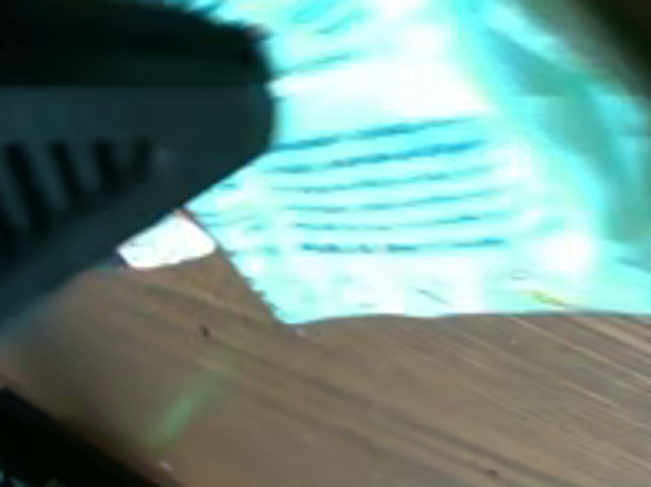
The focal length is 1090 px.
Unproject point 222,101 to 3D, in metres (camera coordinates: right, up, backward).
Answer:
(-0.013, 0.019, -0.149)

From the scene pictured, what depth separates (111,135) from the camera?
146 millimetres

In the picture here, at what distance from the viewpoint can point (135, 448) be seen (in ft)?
1.497

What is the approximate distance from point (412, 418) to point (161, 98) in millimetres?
132

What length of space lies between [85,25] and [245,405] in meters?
0.196

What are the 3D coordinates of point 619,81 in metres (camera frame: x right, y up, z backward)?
(0.032, 0.018, -0.115)

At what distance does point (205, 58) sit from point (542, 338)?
0.262ft

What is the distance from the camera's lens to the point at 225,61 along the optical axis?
14.9cm

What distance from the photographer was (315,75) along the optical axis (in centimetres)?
14.1

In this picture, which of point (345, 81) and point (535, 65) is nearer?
point (535, 65)

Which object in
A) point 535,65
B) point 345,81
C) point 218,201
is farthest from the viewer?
point 218,201

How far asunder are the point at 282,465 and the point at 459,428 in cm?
11.7

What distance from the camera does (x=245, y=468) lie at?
0.378 m

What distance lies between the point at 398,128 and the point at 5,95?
46mm

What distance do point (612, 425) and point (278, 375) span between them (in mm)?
117

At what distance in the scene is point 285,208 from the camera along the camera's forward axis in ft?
0.561

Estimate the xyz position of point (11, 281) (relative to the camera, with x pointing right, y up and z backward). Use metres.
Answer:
(-0.040, -0.005, -0.154)

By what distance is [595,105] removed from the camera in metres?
0.115

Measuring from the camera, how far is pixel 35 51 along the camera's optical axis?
14.0cm

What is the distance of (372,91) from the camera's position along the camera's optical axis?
0.441ft

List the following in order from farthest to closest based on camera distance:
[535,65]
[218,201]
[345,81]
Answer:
[218,201]
[345,81]
[535,65]
